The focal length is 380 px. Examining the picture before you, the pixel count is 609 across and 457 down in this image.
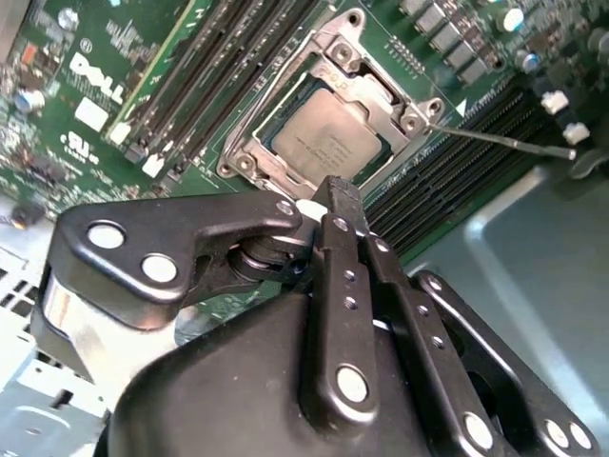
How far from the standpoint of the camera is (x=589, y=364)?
0.426ft

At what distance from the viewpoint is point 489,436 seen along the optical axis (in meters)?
0.07

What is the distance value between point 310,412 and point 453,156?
0.17m

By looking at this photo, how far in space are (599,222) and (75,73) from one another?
0.797ft

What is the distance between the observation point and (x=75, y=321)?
0.233 feet

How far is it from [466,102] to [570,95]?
0.05 metres

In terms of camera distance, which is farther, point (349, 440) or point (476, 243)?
point (476, 243)

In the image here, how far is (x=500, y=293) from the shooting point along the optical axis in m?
0.17

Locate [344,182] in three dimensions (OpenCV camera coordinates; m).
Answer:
(0.018, -0.019, 0.160)

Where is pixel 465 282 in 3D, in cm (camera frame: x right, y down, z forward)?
(8.2, 2.8, 19.0)

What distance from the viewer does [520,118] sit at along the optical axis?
0.594 ft

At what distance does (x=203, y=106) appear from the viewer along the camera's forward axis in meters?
0.18

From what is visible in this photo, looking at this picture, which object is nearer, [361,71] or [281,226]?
[281,226]

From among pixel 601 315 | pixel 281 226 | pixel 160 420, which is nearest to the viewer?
pixel 160 420

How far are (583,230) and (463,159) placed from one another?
6.2cm

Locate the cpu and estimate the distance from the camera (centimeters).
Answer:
[329,143], 18.2 centimeters

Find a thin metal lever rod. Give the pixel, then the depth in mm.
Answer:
[503,141], 140 mm

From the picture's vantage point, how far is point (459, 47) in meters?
0.16

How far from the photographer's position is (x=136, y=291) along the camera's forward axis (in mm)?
66
